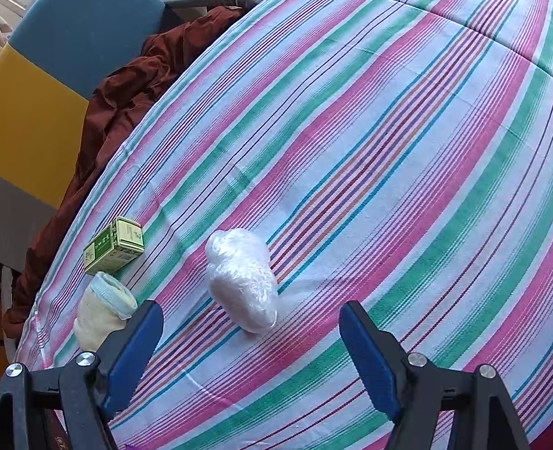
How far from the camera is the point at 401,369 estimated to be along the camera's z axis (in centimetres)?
6.9

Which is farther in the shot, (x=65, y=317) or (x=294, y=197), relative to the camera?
(x=65, y=317)

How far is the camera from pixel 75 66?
0.521 meters

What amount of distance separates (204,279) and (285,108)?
0.150m

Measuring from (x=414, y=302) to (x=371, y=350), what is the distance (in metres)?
0.064

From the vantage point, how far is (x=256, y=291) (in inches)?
5.35

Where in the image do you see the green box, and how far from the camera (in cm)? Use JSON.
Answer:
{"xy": [114, 247], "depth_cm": 21.0}

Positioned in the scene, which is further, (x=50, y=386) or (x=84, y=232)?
(x=84, y=232)

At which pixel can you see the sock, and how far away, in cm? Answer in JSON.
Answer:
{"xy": [101, 313], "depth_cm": 18.8}

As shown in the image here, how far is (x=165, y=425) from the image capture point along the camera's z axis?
16.5cm

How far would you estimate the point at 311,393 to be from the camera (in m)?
0.136

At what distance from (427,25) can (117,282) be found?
1.251ft

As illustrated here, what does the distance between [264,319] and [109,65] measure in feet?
2.724

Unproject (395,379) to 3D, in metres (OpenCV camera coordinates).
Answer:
(0.036, 0.045, 0.065)

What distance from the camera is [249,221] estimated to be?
0.632ft

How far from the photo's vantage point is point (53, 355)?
10.53 inches

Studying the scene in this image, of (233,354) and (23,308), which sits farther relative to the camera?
(23,308)

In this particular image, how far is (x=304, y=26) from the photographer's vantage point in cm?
23.4

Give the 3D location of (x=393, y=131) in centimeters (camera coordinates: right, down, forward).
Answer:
(7.9, -6.1, 16.2)
